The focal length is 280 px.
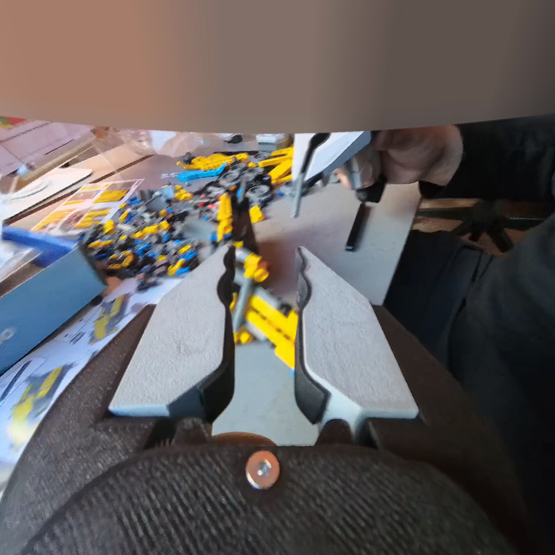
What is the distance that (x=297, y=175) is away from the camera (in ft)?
0.681

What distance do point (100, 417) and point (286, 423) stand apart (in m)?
0.149

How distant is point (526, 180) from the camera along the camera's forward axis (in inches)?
12.53

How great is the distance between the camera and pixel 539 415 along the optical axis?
202 millimetres

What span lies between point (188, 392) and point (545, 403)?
252 millimetres

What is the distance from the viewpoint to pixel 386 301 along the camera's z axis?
15.16 inches

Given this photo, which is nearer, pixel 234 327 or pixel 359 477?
pixel 359 477

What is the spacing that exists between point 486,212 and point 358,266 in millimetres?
1090

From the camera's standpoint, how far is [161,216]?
0.401 metres

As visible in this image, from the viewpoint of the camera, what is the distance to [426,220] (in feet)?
4.607

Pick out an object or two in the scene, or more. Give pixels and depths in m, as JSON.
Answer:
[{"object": "thin grey rod", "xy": [297, 199], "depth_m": 0.218}, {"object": "yellow brick model", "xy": [266, 316], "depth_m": 0.207}, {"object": "counter", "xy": [329, 230], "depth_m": 0.348}]

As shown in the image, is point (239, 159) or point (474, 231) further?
point (474, 231)

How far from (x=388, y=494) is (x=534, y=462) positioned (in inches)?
9.17

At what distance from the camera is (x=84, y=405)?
62mm

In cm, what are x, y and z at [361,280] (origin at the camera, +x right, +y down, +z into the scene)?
(8.2, 0.2, 27.8)

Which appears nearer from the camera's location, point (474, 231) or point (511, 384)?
point (511, 384)

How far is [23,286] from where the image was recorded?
21.9cm

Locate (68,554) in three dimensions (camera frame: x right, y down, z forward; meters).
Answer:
(-0.031, 0.040, 0.040)
